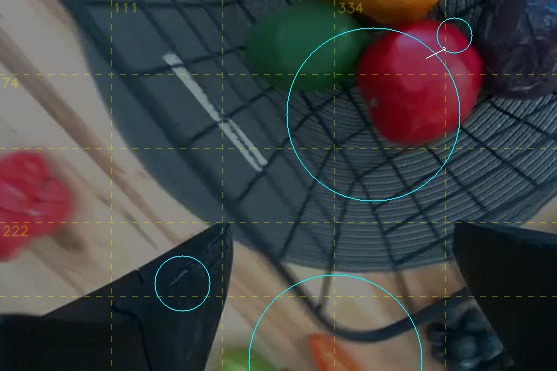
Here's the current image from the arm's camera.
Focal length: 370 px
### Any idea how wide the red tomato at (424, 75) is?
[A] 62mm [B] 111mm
A

